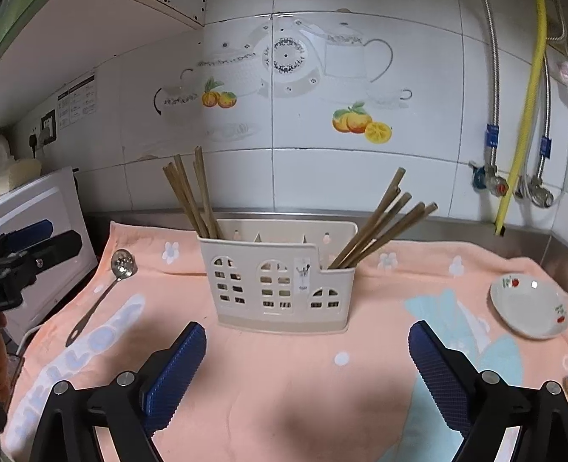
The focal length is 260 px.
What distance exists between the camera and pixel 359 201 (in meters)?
0.443

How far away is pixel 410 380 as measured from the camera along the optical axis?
0.253 metres

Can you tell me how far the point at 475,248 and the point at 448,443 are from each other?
36.2 centimetres

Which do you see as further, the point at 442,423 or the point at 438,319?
the point at 438,319

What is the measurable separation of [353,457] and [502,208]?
0.497 metres

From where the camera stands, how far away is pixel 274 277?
306 millimetres

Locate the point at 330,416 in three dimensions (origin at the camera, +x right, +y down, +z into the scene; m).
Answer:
(0.047, 0.196, 0.224)

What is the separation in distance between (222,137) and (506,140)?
52.4 cm

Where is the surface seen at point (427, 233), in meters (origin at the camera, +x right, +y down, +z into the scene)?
(0.254, 0.001, 0.418)

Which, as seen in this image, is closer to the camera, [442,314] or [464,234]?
[442,314]

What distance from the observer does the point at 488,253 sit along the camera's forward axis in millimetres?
391

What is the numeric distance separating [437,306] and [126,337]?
0.507m

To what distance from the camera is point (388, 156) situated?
0.402 meters

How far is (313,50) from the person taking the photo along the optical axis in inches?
13.72

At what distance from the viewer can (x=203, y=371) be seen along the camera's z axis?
284mm

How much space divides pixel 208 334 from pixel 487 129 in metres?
0.564

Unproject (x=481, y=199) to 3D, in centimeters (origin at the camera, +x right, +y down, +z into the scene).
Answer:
(37.7, -6.9, 39.6)

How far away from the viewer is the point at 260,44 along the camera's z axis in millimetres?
354

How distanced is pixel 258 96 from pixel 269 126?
2.20 inches

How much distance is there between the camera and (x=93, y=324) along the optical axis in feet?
1.139
